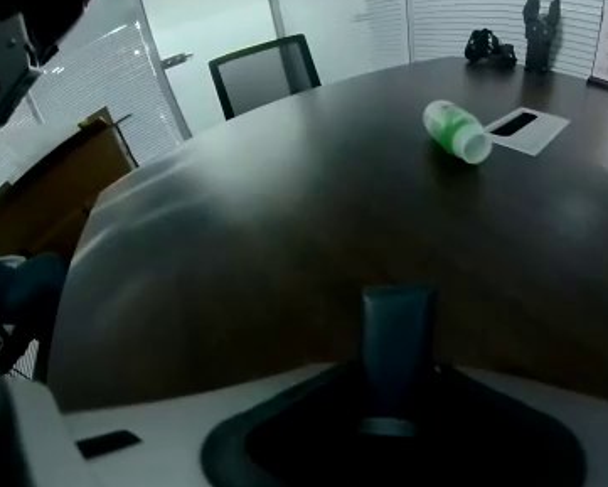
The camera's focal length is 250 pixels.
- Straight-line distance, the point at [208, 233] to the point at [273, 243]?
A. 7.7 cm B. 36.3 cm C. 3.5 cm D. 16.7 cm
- A
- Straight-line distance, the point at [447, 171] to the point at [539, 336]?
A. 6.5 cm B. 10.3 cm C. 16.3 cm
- C
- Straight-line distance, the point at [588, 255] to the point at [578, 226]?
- 2.9 cm.
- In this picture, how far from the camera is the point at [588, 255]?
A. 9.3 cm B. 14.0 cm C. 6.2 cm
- A
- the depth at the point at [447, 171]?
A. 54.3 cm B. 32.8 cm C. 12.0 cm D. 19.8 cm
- D
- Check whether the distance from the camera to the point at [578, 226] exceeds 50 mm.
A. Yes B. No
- A
